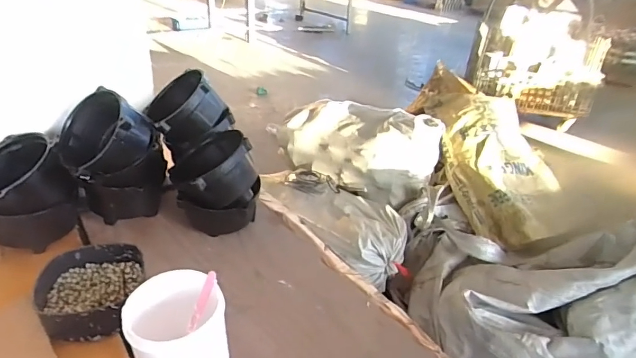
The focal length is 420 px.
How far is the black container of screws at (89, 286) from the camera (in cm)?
52.8
